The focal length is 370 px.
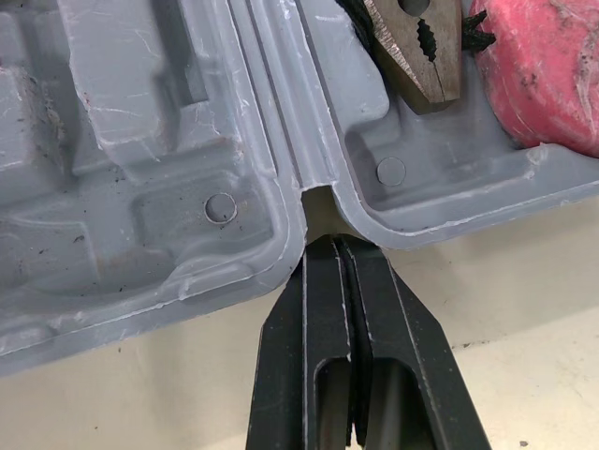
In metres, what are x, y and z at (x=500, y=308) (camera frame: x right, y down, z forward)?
(0.066, 0.029, 0.120)

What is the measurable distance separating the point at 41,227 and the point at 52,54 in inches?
1.98

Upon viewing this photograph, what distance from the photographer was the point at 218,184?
11.1 centimetres

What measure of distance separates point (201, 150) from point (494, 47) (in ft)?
0.279

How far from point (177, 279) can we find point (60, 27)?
87 millimetres

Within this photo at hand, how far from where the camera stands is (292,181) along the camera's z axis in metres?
0.085

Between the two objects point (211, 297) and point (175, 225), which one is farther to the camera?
point (175, 225)

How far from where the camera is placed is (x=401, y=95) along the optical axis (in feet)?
0.341

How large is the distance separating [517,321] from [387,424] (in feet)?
0.266

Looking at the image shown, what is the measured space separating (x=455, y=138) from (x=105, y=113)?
3.86 inches

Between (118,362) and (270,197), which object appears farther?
(118,362)

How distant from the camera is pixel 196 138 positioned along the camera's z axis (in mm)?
102

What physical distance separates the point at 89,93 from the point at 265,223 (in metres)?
0.056

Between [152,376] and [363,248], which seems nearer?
[363,248]

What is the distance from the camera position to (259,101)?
0.288 ft

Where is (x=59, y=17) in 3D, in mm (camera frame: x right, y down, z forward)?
(-72, -60, 109)

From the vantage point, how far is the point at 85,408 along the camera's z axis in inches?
4.33

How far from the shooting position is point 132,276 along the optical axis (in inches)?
4.12

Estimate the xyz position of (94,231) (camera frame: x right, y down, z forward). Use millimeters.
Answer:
(-59, 3, 105)

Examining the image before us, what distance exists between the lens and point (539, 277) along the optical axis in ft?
0.401

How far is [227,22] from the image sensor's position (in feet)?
0.293
